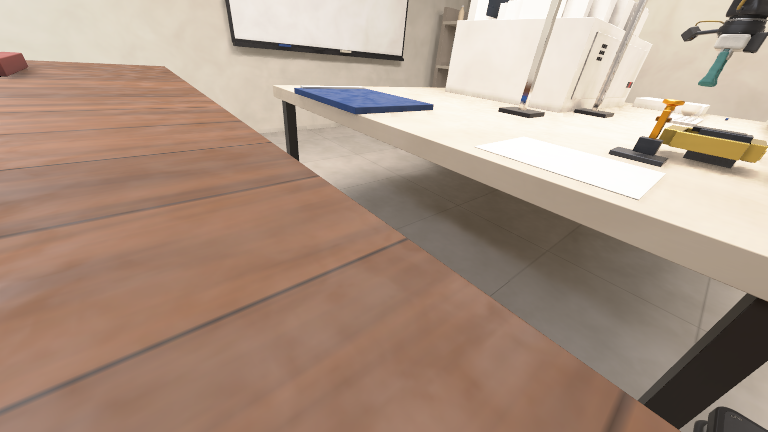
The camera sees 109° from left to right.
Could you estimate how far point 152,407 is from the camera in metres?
0.094

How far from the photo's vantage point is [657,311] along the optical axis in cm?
136.1

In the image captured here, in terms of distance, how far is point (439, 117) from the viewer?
3.583 feet

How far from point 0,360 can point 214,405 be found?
85 millimetres

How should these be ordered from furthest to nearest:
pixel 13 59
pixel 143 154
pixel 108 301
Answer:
pixel 13 59, pixel 143 154, pixel 108 301

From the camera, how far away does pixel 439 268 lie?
170mm

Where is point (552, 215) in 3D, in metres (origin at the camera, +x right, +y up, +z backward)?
(1.329, 0.004, -2.179)

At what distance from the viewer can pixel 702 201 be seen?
1.752ft

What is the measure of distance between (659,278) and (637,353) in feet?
2.410

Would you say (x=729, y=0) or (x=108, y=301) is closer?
(x=108, y=301)

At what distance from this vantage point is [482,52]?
178.6cm

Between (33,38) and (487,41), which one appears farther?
(33,38)

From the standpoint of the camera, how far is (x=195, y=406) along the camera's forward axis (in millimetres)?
95

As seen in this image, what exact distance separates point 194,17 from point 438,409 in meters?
3.708

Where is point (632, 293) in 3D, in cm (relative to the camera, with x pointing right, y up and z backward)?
(131.3, -41.0, -146.0)

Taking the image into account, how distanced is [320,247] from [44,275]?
0.446ft

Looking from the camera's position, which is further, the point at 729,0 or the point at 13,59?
the point at 729,0

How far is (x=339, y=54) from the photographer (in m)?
3.575

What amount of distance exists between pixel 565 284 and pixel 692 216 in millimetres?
1163

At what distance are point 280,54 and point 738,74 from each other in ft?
15.873

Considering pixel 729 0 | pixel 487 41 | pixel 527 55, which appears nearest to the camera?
pixel 527 55

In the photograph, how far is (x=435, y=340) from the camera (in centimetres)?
12.6

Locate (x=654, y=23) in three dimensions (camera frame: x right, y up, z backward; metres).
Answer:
(3.067, 2.183, -3.133)
